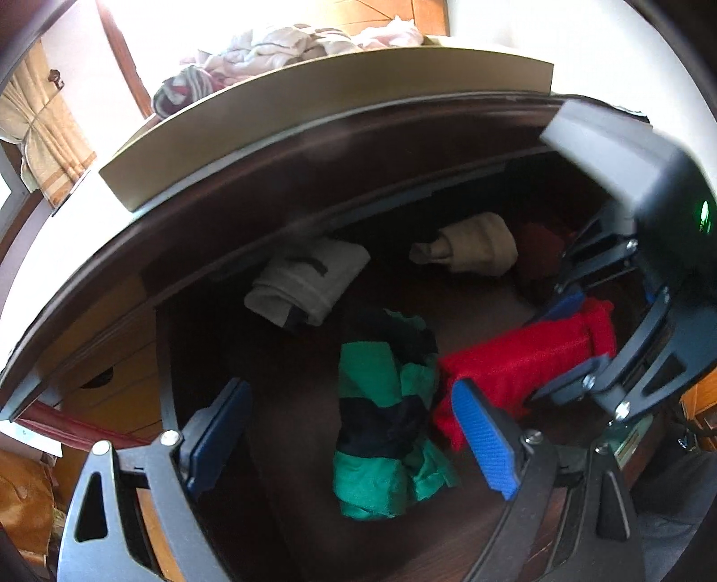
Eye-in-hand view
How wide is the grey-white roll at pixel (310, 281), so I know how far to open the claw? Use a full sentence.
The breadth of the grey-white roll at pixel (310, 281) is about 2.4 inches.
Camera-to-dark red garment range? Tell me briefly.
The dark red garment sits 7.4 inches from the camera.
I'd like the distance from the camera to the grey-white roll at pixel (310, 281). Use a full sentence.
The distance from the camera to the grey-white roll at pixel (310, 281) is 7.8 inches.
